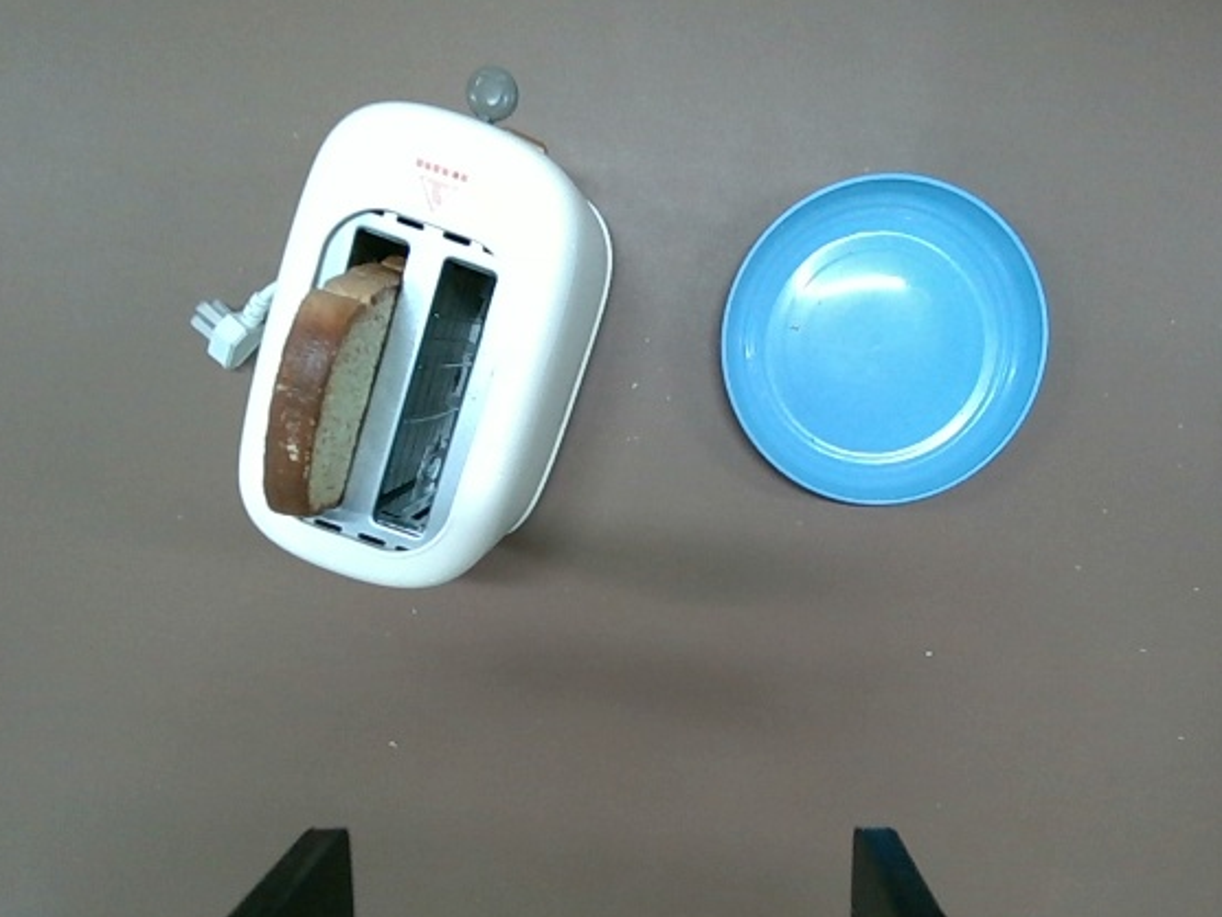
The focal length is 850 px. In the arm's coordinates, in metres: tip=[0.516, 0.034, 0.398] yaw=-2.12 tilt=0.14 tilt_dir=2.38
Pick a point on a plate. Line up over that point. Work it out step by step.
Plate: pixel (883, 341)
Going straight down, the gripper lands at: (661, 478)
Error right in the picture ≈ 0.141 m
Error up in the picture ≈ 0.088 m
Picture right, in the arm's axes = (cos(yaw), sin(yaw)) = (cos(-2.12), sin(-2.12)) = (-0.522, -0.853)
Picture up, in the arm's axes = (-sin(yaw), cos(yaw)) = (0.853, -0.522)
Move = error right × picture right + error up × picture up = 0.141 × (-0.522, -0.853) + 0.088 × (0.853, -0.522) = (0.001, -0.166) m
New position = tip + move = (0.516, 0.034) + (0.001, -0.166) = (0.517, -0.132) m
Distance to move = √(0.001² + (-0.166)²) = 0.166 m
Lined up before the move (within 0.02 m)? 0.166 ≥ 0.02, so no
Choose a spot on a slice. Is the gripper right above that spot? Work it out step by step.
Slice: pixel (341, 323)
Going straight down, the gripper lands at: (661, 478)
Error right in the picture ≈ -0.117 m
Error up in the picture ≈ 0.102 m
Picture right, in the arm's axes = (cos(yaw), sin(yaw)) = (cos(-2.12), sin(-2.12)) = (-0.522, -0.853)
Picture up, in the arm's axes = (-sin(yaw), cos(yaw)) = (0.853, -0.522)
Move = error right × picture right + error up × picture up = -0.117 × (-0.522, -0.853) + 0.102 × (0.853, -0.522) = (0.148, 0.047) m
New position = tip + move = (0.516, 0.034) + (0.148, 0.047) = (0.664, 0.081) m
Distance to move = √(0.148² + 0.047²) = 0.155 m
Lined up (within 0.02 m)? 0.155 ≥ 0.02, so no
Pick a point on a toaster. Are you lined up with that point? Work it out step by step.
Toaster: pixel (435, 191)
Going straight down, the gripper lands at: (661, 478)
Error right in the picture ≈ -0.092 m
Error up in the picture ≈ 0.158 m
Picture right, in the arm's axes = (cos(yaw), sin(yaw)) = (cos(-2.12), sin(-2.12)) = (-0.522, -0.853)
Picture up, in the arm's axes = (-sin(yaw), cos(yaw)) = (0.853, -0.522)
Move = error right × picture right + error up × picture up = -0.092 × (-0.522, -0.853) + 0.158 × (0.853, -0.522) = (0.183, -0.004) m
New position = tip + move = (0.516, 0.034) + (0.183, -0.004) = (0.699, 0.030) m
Distance to move = √(0.183² + (-0.004)²) = 0.183 m
Lined up (within 0.02 m)? 0.183 ≥ 0.02, so no
